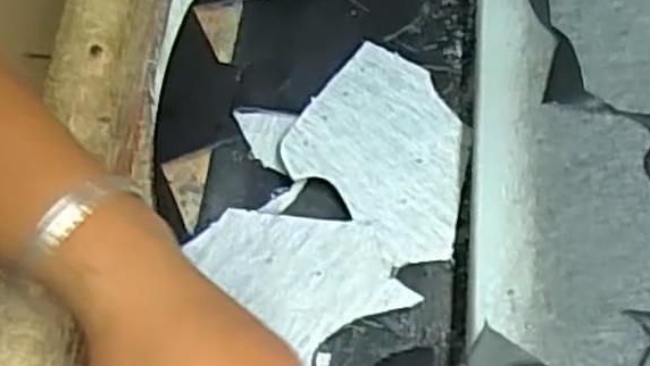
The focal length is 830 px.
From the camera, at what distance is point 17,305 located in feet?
1.30

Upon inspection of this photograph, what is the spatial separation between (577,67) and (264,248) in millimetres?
198

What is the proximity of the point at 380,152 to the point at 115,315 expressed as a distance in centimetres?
19.8

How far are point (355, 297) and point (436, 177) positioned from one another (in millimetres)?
84

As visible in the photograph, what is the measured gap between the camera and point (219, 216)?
1.418 feet

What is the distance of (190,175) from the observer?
1.493ft

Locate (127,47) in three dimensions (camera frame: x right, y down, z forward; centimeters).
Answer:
(-11.0, -7.6, 46.5)

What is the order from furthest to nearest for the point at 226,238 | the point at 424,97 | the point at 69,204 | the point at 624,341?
the point at 424,97 → the point at 226,238 → the point at 624,341 → the point at 69,204

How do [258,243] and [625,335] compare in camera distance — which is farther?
[258,243]

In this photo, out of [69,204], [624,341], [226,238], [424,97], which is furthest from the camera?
[424,97]

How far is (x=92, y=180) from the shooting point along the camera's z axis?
0.34m

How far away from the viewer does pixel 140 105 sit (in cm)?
46.1

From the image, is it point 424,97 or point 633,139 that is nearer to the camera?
point 633,139

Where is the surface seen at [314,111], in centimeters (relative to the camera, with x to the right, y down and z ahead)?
(-0.6, -4.0, 46.4)

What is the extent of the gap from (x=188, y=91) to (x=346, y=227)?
0.381 ft

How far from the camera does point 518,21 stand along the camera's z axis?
0.46 m

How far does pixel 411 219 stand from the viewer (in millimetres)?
454

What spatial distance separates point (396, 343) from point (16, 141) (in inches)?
8.33

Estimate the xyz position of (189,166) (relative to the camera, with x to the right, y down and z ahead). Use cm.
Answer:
(-7.4, -0.9, 45.4)

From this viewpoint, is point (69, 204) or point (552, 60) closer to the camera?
point (69, 204)

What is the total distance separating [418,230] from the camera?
0.45m

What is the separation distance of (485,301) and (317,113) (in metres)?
0.14

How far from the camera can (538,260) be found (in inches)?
16.12
